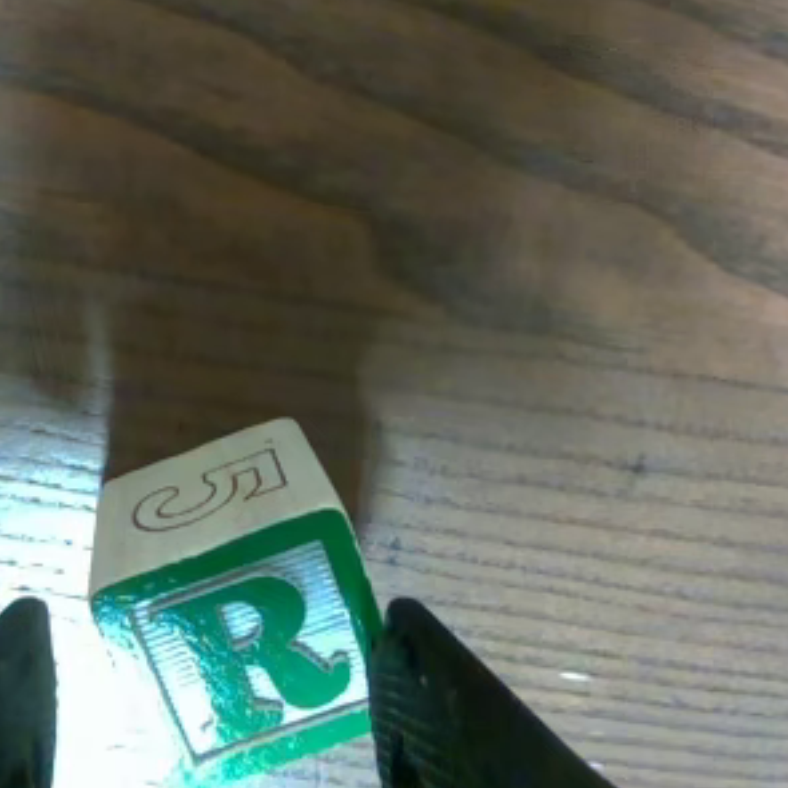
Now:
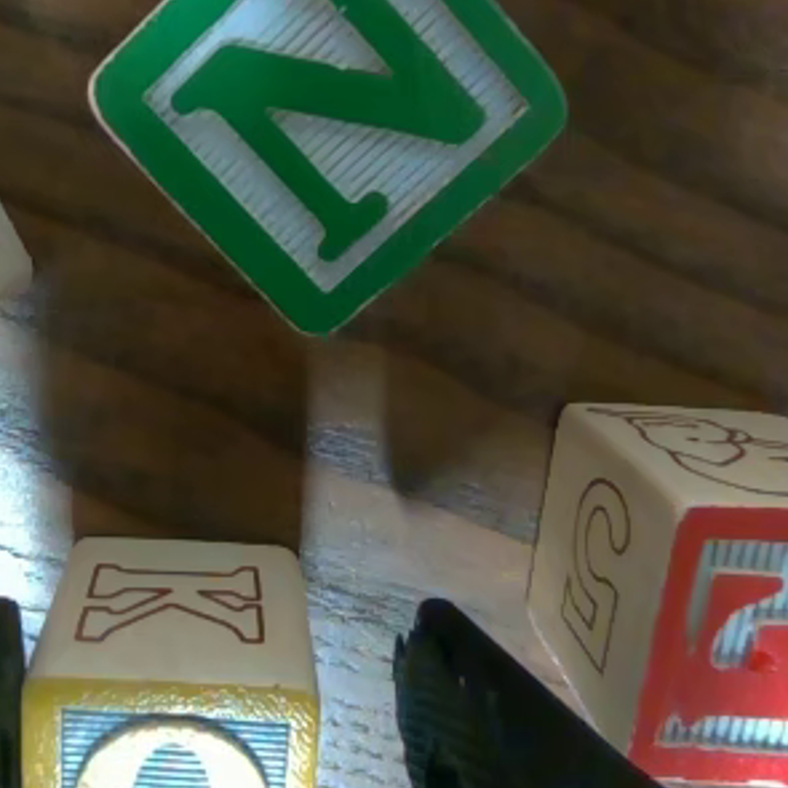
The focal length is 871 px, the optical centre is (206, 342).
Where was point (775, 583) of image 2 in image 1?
out of view
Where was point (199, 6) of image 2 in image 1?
out of view
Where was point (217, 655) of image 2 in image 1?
moved
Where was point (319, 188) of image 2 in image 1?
out of view
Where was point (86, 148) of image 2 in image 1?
out of view
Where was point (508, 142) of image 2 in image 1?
out of view
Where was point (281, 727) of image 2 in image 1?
moved
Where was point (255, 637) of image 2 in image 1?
moved
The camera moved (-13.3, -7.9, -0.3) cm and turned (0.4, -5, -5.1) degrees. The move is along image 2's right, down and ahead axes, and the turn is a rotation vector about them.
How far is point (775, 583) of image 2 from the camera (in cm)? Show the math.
Same point in image 1: out of view, so can't triangulate
Depth by eye ≈ 8.0 cm
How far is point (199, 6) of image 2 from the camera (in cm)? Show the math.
Same point in image 1: out of view, so can't triangulate
Depth by eye ≈ 6.9 cm
